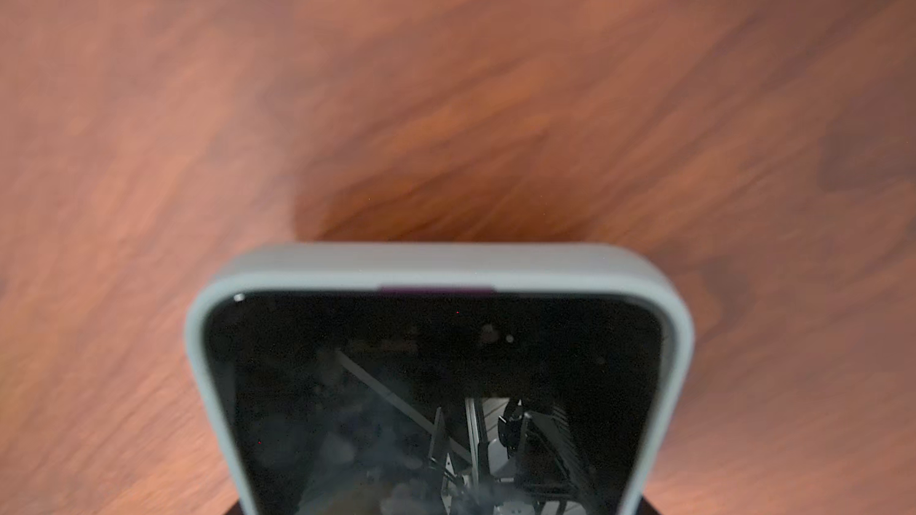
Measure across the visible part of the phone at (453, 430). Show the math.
Actual size ~ 7.5 cm
Edge pixels: (215, 430), (665, 430)
Size in the image = 665 - 215 = 450 px
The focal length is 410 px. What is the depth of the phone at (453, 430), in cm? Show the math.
Depth = focal length * actual size / size in the image = 410 * 7.5 / 450 = 6.8 cm
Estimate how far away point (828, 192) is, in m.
0.070
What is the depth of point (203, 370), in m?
0.064
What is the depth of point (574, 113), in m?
0.068
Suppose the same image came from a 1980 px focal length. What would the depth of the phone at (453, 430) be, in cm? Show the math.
Depth = focal length * actual size / size in the image = 1980 * 7.5 / 450 = 33.0 cm
